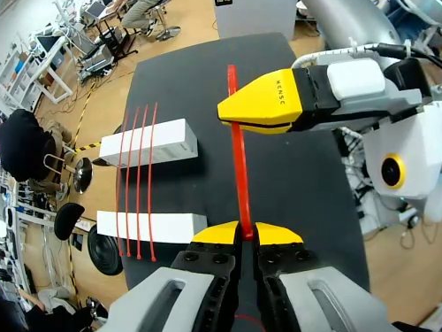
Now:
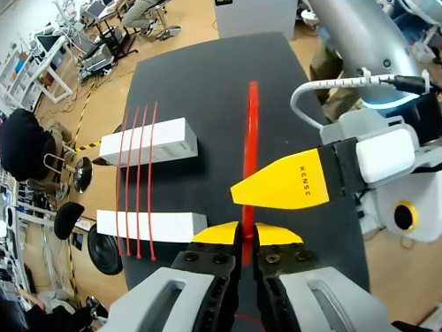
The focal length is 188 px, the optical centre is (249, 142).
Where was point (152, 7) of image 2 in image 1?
[152, 8]
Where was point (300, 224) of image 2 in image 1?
[299, 223]
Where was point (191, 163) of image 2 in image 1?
[191, 164]
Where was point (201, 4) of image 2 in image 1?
[201, 5]
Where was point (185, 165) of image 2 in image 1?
[185, 165]
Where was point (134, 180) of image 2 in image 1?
[134, 180]
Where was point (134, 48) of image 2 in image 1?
[134, 48]
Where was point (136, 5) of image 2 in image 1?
[135, 6]
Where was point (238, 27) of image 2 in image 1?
[238, 28]
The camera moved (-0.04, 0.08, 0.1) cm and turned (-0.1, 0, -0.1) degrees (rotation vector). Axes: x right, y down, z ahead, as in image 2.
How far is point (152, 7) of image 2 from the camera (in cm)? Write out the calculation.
In image 1: (152, 8)
Lens distortion: too large to triangulate
Estimated depth ~ 150.7 cm
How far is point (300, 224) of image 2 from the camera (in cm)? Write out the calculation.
In image 1: (299, 223)
Lens distortion: too large to triangulate
Estimated depth ~ 42.6 cm
